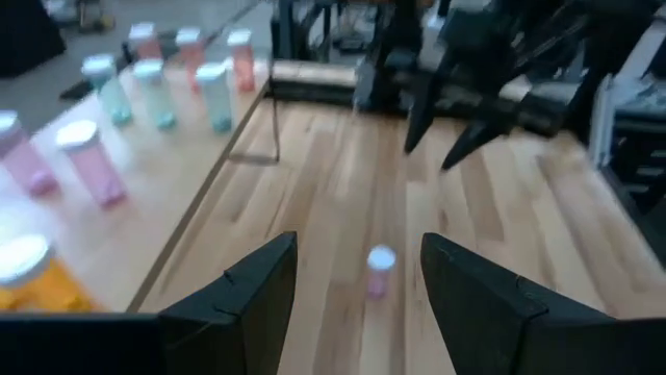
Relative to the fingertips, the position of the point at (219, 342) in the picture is lower.
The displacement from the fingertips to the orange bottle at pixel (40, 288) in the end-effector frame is 0.153 meters left, 0.044 meters down and 0.038 meters forward.
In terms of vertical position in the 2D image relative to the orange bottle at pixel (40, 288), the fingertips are further up.
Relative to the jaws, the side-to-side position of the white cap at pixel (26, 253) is 0.157 meters left.
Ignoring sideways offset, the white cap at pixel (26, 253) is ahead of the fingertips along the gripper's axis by 0.042 meters.
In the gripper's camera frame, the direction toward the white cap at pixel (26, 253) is down.
